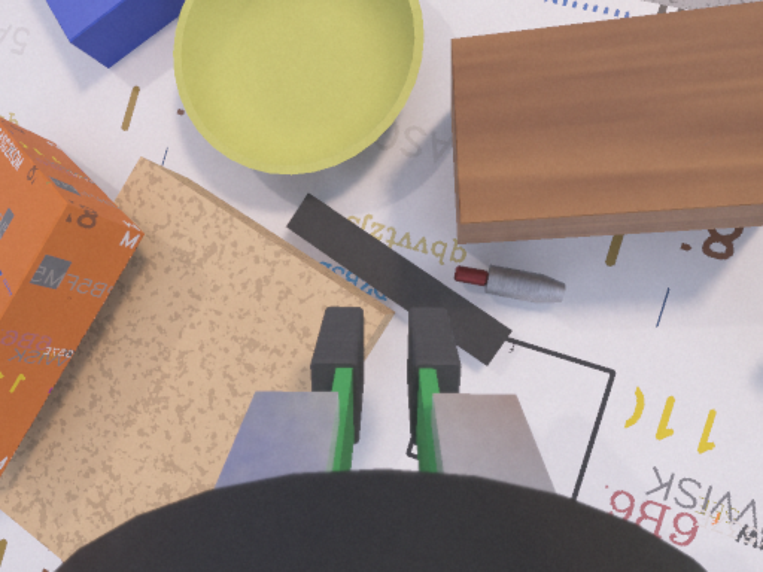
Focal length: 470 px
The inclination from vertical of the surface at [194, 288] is 90 deg.
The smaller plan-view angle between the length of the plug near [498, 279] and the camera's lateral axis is 11 deg.
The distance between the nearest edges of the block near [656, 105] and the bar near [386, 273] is 0.6 inches.
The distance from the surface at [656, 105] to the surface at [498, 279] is 2.5 inches.
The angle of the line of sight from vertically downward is 8 deg.
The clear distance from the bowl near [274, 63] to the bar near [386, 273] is 0.4 inches.
